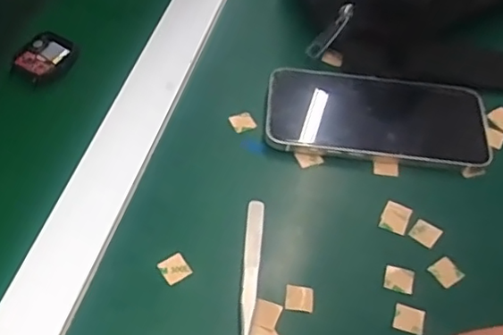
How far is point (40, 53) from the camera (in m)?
0.42
